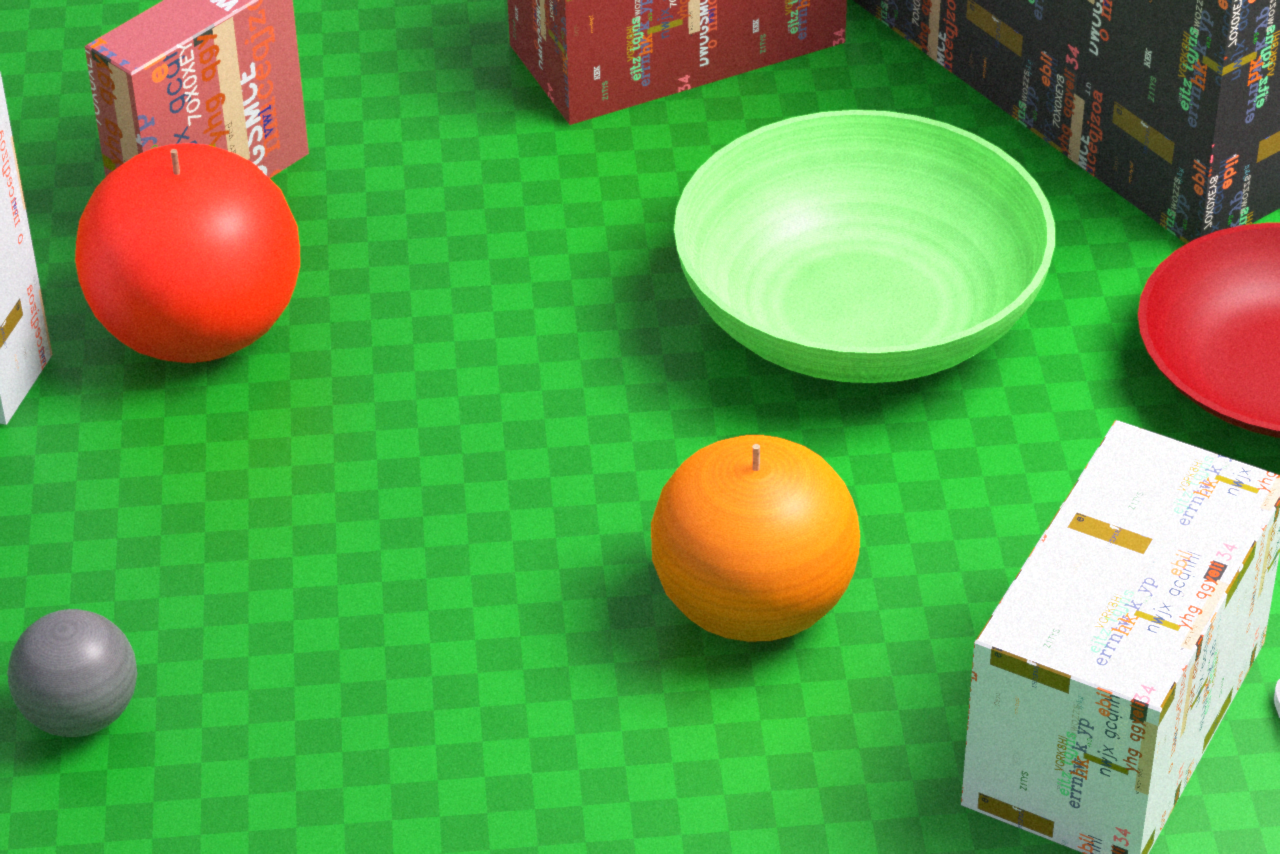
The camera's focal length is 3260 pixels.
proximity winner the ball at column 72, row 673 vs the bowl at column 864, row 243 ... The ball
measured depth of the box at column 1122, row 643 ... 1.02 metres
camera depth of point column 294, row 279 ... 1.22 metres
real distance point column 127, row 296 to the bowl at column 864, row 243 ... 0.29 metres
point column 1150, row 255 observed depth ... 1.28 metres
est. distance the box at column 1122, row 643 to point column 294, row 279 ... 0.37 metres
